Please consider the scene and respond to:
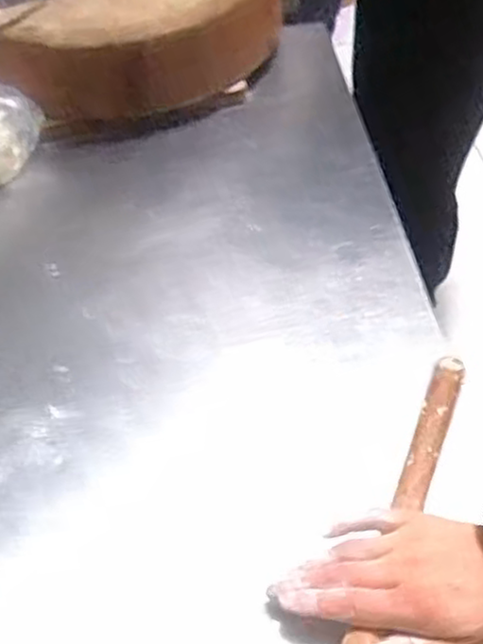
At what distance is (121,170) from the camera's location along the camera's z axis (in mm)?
861

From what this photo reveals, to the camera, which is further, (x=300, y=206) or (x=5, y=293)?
(x=300, y=206)

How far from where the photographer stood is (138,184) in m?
0.84

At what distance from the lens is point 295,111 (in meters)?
0.92

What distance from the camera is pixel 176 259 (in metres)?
0.75

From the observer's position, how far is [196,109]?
0.91 meters

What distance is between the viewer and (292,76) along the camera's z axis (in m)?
0.96

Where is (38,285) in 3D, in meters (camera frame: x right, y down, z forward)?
(-0.202, -0.035, 0.732)

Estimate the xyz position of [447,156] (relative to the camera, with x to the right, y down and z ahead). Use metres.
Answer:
(0.357, -0.283, 1.336)

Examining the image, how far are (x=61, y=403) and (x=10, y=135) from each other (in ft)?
1.22

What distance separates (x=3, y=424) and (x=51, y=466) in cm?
6.3

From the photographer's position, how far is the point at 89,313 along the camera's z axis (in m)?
0.70

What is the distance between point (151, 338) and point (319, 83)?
17.21 inches

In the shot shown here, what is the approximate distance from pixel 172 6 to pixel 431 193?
0.62 m

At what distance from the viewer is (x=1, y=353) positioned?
0.66 metres

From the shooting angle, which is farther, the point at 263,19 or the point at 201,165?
the point at 263,19

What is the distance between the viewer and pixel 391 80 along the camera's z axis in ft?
4.01

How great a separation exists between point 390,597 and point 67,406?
0.32m

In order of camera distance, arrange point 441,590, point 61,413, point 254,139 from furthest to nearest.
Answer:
point 254,139 > point 61,413 > point 441,590

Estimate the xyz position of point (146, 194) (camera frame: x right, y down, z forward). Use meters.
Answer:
(-0.105, -0.136, 0.823)

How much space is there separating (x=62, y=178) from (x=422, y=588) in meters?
0.62

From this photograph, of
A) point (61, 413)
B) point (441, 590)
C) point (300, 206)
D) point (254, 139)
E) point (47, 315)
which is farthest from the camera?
point (254, 139)

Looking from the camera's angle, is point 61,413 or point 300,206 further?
point 300,206
